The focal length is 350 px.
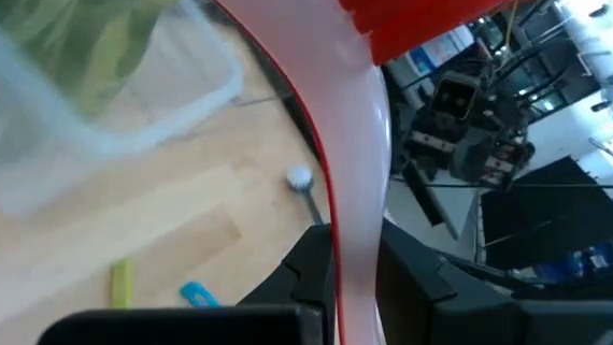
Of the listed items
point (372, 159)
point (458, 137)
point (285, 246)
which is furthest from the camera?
point (285, 246)

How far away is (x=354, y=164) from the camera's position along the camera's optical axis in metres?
0.081

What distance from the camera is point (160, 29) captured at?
1.081ft

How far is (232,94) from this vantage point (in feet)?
1.002

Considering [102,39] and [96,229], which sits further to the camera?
[96,229]

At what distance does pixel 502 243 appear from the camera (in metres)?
4.426

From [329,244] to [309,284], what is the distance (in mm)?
21

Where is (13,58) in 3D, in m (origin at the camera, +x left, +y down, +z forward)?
(0.143, -0.056, 0.171)

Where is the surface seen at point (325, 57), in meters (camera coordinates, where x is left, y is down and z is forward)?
(-0.004, -0.024, 0.074)

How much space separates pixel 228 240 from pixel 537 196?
5225mm

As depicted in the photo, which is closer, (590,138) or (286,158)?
(286,158)

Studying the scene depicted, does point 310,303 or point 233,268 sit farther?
point 233,268

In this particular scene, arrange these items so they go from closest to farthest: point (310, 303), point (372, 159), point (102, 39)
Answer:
1. point (310, 303)
2. point (372, 159)
3. point (102, 39)

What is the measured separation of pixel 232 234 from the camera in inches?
17.02

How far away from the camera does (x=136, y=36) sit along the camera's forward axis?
0.914 feet

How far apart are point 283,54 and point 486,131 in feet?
1.212

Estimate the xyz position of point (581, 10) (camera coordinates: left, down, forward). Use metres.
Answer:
(-3.014, -1.781, 3.682)

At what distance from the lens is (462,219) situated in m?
1.093

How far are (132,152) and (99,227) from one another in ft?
0.510

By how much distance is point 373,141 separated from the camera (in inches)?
3.22

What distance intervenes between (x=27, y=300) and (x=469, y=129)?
428 millimetres

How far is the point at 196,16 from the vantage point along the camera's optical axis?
0.320 meters

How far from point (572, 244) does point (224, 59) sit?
177.14 inches
